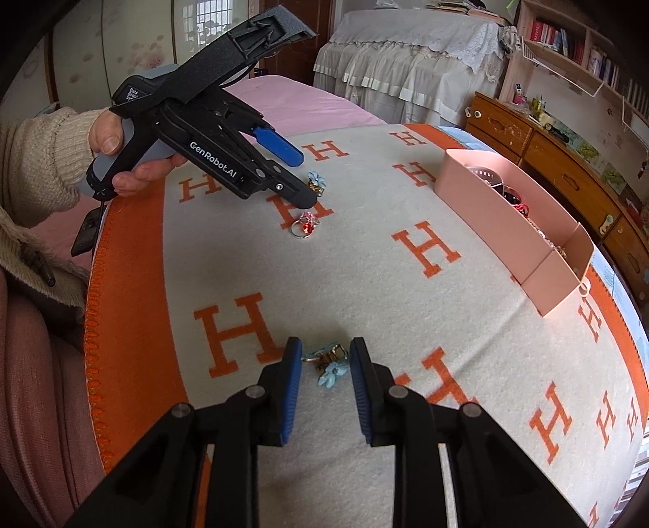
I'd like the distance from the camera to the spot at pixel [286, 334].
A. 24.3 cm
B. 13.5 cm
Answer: B
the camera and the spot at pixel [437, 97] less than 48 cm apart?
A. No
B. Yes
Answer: A
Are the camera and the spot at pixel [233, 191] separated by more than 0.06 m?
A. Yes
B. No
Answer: A
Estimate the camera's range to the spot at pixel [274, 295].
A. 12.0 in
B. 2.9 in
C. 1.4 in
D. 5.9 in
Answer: D
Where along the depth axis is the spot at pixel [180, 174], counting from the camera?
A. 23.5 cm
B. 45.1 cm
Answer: A
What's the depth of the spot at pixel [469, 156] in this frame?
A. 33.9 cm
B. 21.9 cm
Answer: B
